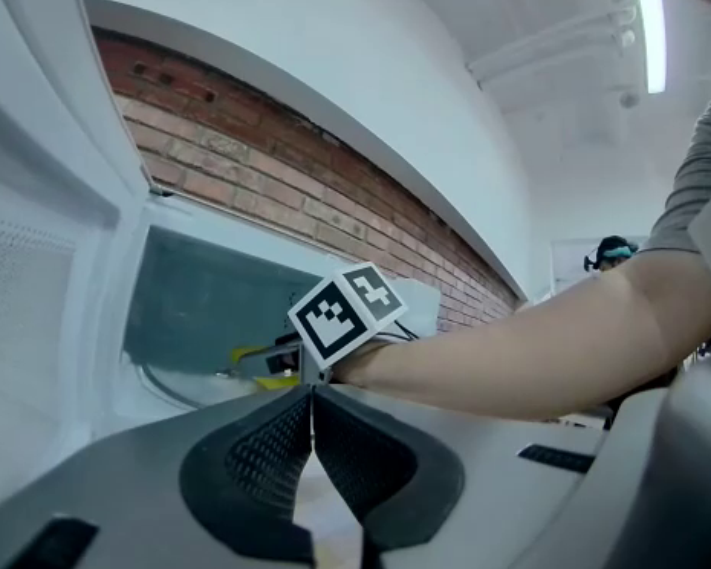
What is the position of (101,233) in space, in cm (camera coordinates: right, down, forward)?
(-14.4, -2.9, 8.2)

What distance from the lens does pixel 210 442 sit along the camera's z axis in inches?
2.06

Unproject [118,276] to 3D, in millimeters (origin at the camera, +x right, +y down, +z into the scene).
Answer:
(-171, -4, 115)

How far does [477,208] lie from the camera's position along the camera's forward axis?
1098 millimetres

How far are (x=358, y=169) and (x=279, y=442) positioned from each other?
30.83 inches

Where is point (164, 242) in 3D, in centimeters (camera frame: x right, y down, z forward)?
(-17.2, -3.8, 16.3)

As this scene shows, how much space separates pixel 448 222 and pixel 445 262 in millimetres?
199

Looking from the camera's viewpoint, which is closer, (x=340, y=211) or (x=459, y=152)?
(x=340, y=211)

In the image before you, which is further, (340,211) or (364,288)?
(340,211)

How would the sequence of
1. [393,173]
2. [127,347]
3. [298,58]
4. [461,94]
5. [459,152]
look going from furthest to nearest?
[461,94]
[459,152]
[393,173]
[298,58]
[127,347]

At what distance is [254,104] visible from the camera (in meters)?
0.47

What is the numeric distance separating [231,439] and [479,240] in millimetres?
1334

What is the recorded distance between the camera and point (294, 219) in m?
0.57

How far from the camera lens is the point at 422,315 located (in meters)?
0.36

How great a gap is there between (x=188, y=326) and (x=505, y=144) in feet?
8.10

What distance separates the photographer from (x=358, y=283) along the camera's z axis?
200mm

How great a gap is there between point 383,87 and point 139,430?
0.89 m

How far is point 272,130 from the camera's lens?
0.51 meters

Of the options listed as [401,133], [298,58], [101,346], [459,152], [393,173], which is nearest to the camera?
[101,346]

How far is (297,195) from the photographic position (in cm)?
57.4

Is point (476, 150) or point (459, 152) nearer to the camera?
point (459, 152)

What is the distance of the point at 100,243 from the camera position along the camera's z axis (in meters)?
0.08

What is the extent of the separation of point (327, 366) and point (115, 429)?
0.21 metres
